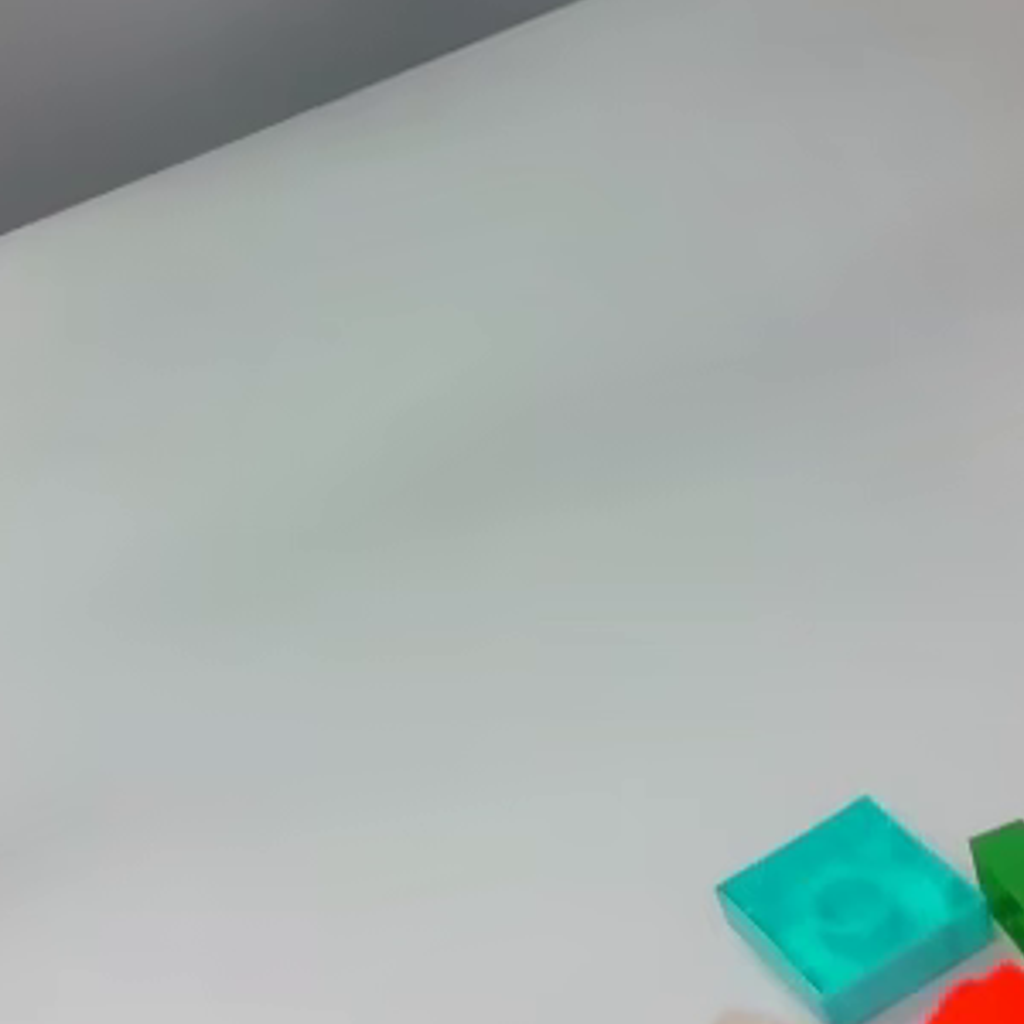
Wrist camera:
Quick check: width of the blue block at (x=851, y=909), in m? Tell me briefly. The blue block at (x=851, y=909) measures 0.032 m across.
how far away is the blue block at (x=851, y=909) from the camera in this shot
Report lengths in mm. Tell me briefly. Along the camera's viewing axis, the blue block at (x=851, y=909) is 336 mm out.
